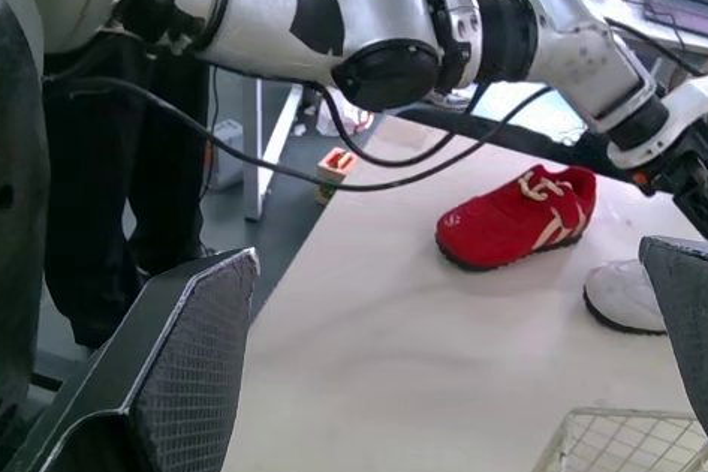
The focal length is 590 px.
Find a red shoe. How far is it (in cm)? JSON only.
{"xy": [538, 215], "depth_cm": 51.6}
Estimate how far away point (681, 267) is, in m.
0.09
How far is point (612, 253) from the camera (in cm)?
56.5
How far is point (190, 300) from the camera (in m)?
0.07
